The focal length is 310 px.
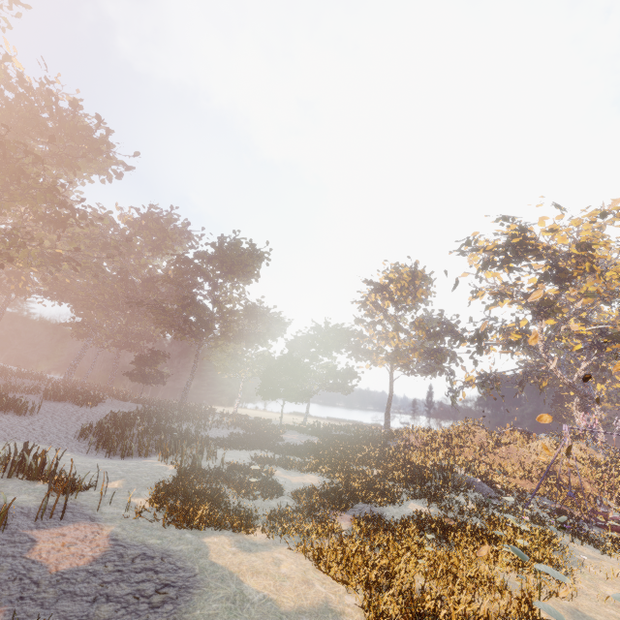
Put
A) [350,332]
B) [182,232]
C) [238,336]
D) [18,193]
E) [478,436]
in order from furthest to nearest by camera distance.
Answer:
[182,232] → [350,332] → [238,336] → [478,436] → [18,193]

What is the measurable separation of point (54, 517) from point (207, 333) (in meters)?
34.1

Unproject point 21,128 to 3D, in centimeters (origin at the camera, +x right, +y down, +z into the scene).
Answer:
(-2917, -1838, 3138)

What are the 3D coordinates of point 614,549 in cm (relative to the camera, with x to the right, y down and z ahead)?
(1597, 1257, 1625)

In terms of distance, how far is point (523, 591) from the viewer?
28.2 ft

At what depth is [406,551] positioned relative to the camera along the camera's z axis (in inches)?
399

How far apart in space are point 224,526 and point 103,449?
15.1m

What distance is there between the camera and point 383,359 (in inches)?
2403

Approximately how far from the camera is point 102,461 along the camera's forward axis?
54.4ft

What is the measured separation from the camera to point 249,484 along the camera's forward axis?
14820 millimetres

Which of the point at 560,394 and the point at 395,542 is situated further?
the point at 560,394

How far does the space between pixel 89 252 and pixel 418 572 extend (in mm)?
46942

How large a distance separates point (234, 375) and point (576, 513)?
53.9 metres

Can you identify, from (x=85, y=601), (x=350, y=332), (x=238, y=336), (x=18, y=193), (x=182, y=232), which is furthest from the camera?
(x=182, y=232)

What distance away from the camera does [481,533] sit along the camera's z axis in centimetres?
1280

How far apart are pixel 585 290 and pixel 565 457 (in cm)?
1714

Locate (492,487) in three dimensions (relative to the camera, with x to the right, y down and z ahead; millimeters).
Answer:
(15224, 14820, 25844)

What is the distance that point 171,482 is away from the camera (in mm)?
13594

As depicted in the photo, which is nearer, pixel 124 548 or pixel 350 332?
pixel 124 548

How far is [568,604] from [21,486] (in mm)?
18353

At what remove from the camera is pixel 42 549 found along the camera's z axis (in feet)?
25.8

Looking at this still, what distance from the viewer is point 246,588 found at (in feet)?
24.7

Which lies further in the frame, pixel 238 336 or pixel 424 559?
pixel 238 336
